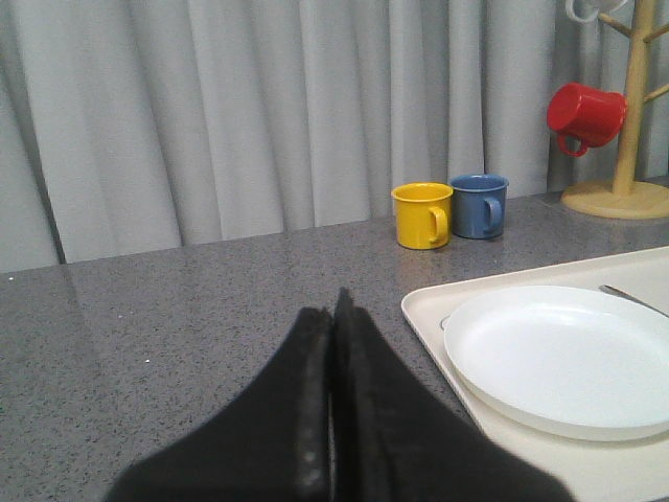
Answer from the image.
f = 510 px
Seen from the camera, point (451, 40) lies at a depth of 73.5 centimetres.
When point (354, 213) and point (275, 393) are compared by camera distance, the farther is point (354, 213).
The distance between the lens and point (453, 175) is 79.2 centimetres.
The camera is separated from point (108, 412) by 40.6 centimetres.
